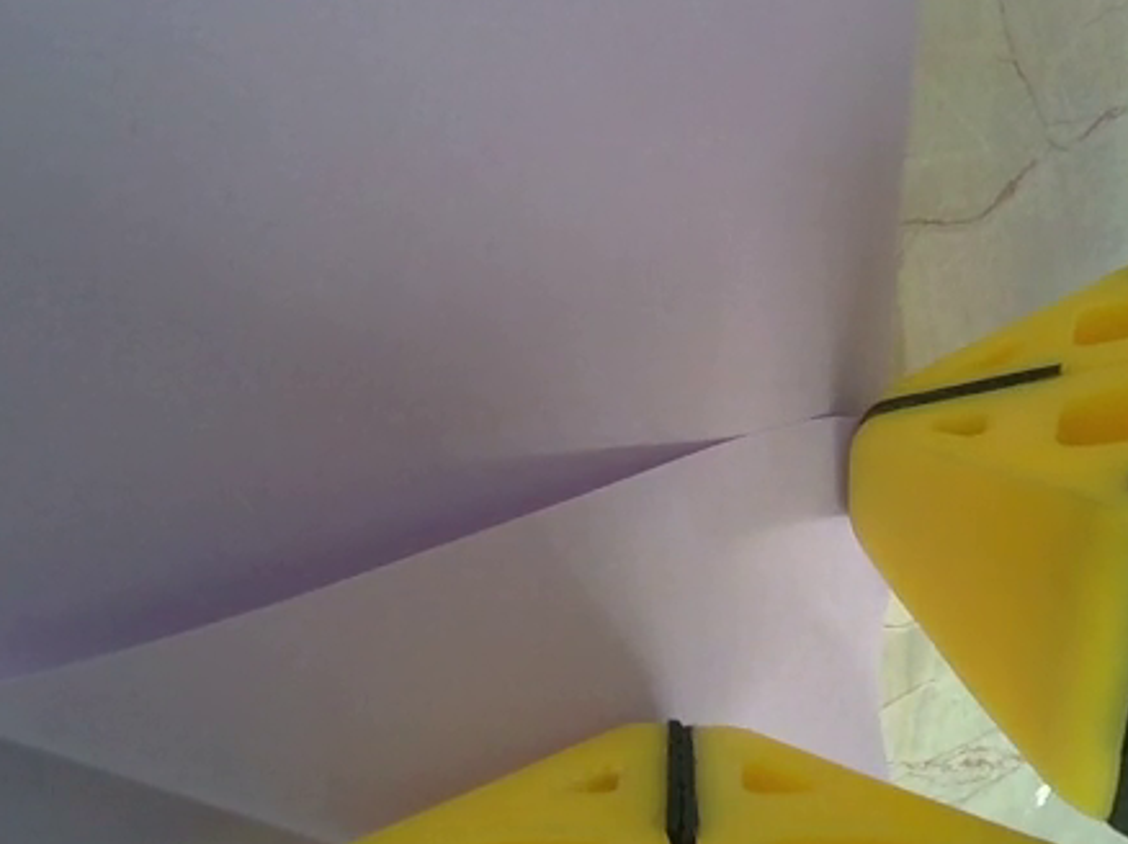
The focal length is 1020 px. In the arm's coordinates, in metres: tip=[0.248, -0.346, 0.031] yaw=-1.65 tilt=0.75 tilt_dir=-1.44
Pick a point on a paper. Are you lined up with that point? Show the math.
Paper: at (701, 593)
Spot straight below the gripper: (597, 718)
Error right in the image ≈ 0.014 m
Error up in the image ≈ 0.009 m
Image right, in the arm's axes = (cos(yaw), sin(yaw)) = (cos(-1.65), sin(-1.65)) = (-0.079, -0.997)
Image up, in the arm's axes = (-sin(yaw), cos(yaw)) = (0.997, -0.079)
Move = error right * image right + error up * image up = 0.014 * (-0.079, -0.997) + 0.009 * (0.997, -0.079) = (0.008, -0.015) m
New position = tip + move = (0.248, -0.346) + (0.008, -0.015) = (0.256, -0.361) m
Distance to move = sqrt(0.008^2 + (-0.015)^2) = 0.017 m
Lined up (within 0.02 m)? 0.017 < 0.02, so yes
